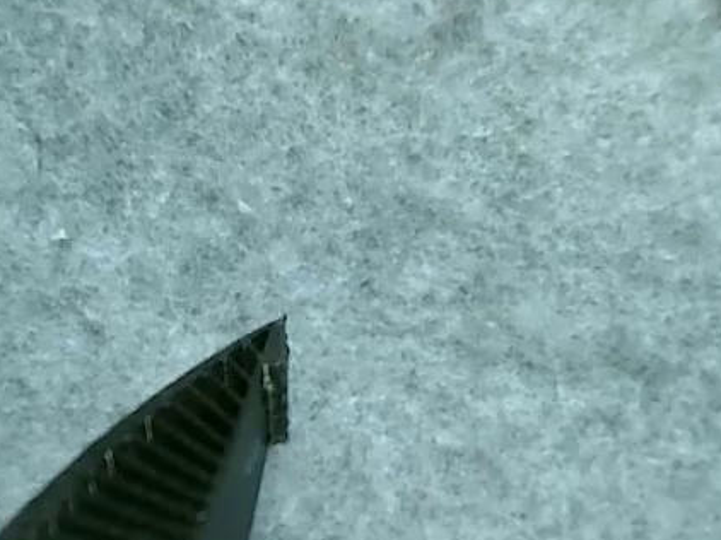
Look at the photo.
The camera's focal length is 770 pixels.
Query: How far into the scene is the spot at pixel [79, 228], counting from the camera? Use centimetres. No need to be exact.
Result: ~12 cm
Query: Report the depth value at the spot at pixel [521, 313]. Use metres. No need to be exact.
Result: ~0.13 m
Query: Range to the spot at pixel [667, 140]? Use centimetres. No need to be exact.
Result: ~12 cm
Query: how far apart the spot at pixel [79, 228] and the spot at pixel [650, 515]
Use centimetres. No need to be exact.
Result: ~11 cm
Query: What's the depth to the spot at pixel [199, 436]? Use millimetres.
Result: ~103 mm
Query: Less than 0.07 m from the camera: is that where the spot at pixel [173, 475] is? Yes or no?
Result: no
